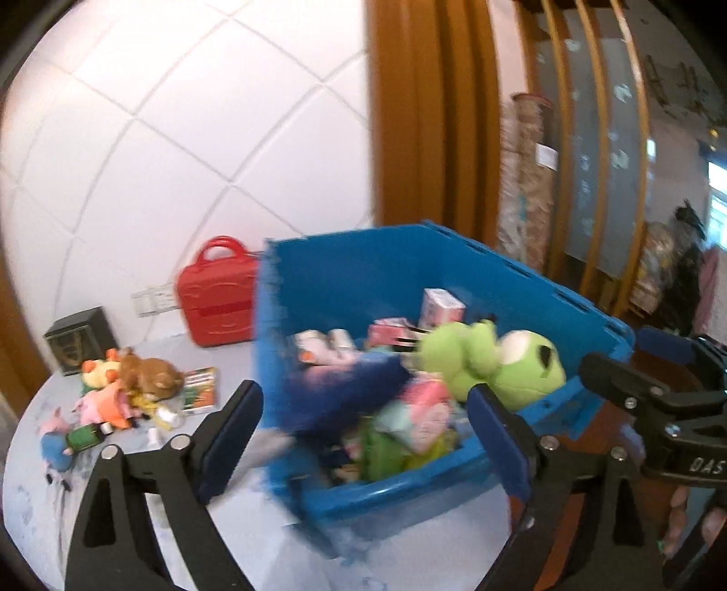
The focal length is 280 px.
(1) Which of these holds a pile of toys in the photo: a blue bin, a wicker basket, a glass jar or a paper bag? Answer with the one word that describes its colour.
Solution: Blue
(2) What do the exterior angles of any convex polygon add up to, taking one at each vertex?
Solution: They always add up to 360 degrees.
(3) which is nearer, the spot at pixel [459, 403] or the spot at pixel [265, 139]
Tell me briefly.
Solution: It's the spot at pixel [459, 403].
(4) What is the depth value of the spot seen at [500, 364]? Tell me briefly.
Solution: Roughly 11.7 inches from the viewpoint.
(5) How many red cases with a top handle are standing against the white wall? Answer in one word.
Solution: One
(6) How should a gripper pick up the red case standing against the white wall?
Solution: Grasp it by the handle on top and lift it straight up.
